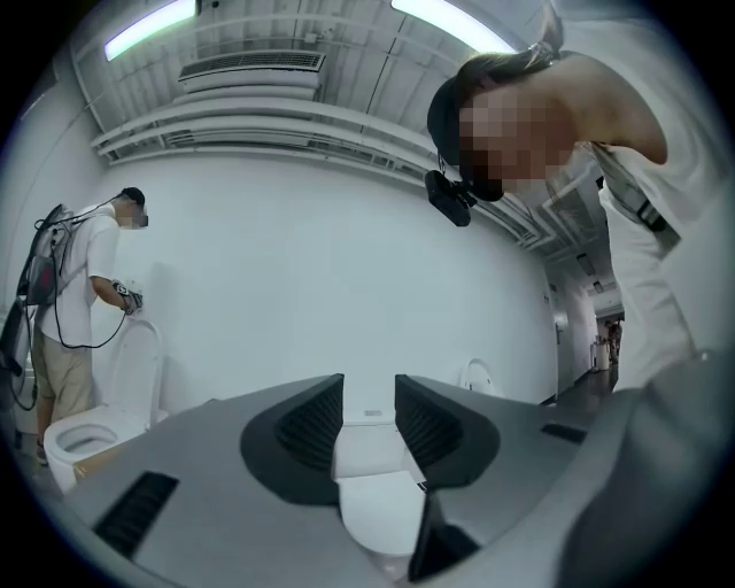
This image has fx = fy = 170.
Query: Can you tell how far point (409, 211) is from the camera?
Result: I'd estimate 143.5 cm.
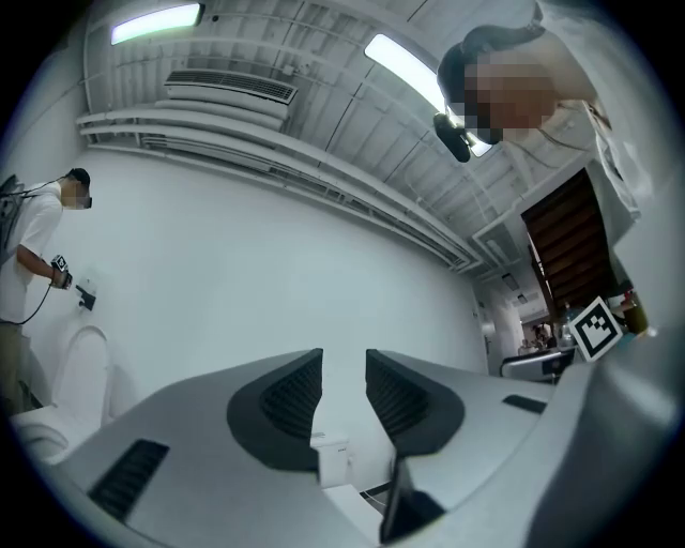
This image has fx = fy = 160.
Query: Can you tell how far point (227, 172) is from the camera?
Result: I'd estimate 121.4 cm.
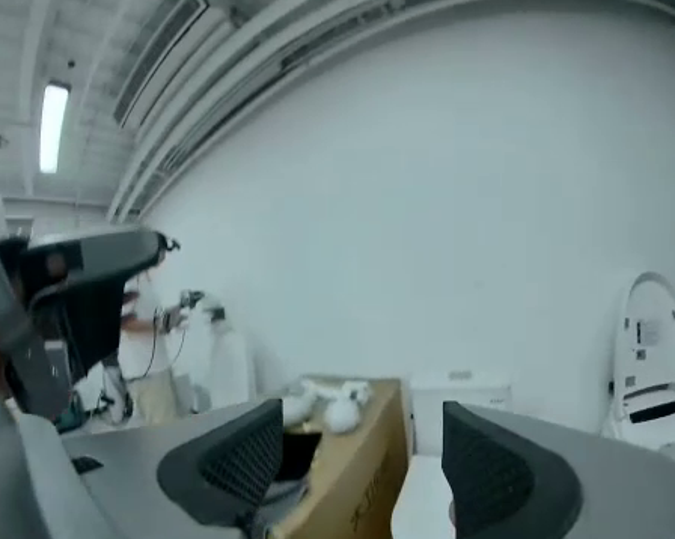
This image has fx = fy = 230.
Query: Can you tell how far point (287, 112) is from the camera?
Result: I'd estimate 138.5 cm.
